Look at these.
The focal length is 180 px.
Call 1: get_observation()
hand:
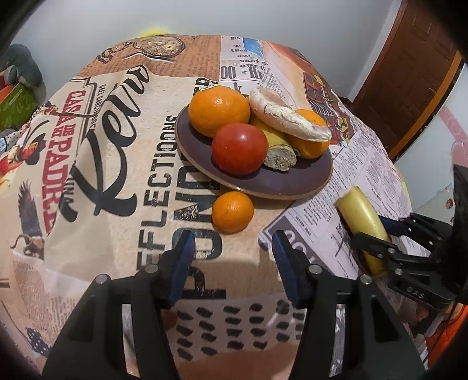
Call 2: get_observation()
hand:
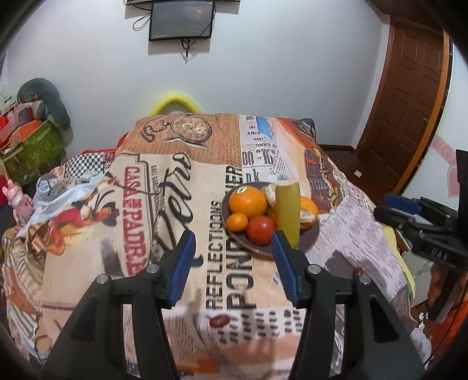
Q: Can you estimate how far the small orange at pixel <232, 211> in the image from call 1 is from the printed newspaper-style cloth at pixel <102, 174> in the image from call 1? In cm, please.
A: 13.8cm
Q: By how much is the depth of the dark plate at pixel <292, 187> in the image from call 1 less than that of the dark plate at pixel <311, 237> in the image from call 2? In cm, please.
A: 13.0cm
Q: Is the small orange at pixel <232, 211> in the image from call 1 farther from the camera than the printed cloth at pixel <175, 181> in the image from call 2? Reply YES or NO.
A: NO
